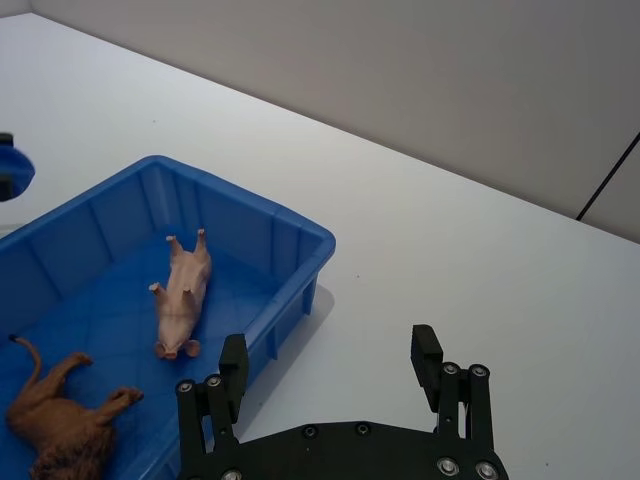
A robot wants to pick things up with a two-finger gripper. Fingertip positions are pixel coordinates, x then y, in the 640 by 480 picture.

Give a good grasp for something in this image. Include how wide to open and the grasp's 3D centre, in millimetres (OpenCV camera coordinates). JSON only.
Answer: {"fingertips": [[145, 297], [215, 304]], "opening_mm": 51, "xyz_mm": [-99, 44, 284]}

